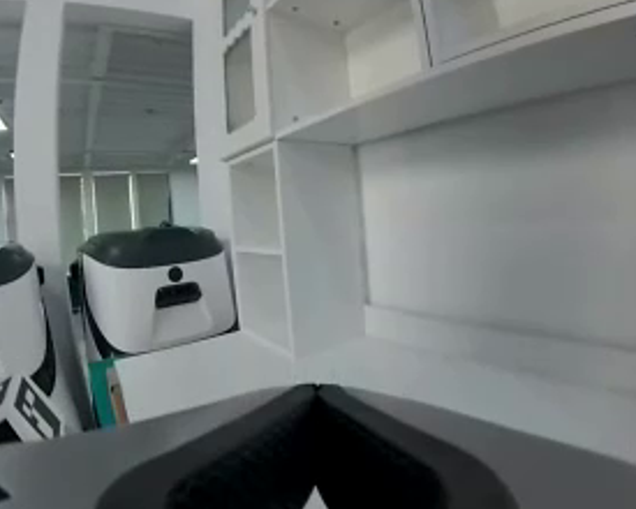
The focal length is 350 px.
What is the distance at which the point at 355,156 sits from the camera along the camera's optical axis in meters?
0.883

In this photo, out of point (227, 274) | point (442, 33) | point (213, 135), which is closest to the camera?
point (442, 33)

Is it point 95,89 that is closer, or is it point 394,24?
point 394,24

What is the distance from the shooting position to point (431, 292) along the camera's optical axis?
0.769 m

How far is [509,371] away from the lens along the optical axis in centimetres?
60.7

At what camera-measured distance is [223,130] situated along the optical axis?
3.089ft

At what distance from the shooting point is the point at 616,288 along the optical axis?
1.516ft

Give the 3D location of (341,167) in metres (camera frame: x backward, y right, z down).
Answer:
(-0.855, 0.058, -0.217)

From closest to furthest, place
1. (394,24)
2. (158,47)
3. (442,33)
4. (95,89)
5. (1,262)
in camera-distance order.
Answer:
1. (442,33)
2. (394,24)
3. (1,262)
4. (158,47)
5. (95,89)

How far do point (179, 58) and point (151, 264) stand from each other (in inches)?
88.07

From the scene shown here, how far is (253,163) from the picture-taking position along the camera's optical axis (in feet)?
3.070

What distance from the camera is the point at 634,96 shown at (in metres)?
0.388

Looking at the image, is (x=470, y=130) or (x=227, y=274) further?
(x=227, y=274)

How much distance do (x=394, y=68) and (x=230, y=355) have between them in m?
0.809

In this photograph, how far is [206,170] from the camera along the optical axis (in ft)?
5.868

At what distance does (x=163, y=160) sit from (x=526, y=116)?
6248mm

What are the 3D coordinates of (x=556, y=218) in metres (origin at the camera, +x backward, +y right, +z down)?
(-0.529, 0.410, -0.055)

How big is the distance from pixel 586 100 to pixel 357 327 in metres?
0.721

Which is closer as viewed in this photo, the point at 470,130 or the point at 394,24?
the point at 470,130

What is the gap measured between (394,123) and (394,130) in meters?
0.067

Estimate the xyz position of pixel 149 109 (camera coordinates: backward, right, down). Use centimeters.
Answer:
(-365.1, -198.6, -165.7)

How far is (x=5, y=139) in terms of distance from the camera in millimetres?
3566

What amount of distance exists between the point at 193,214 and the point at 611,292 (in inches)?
268.45
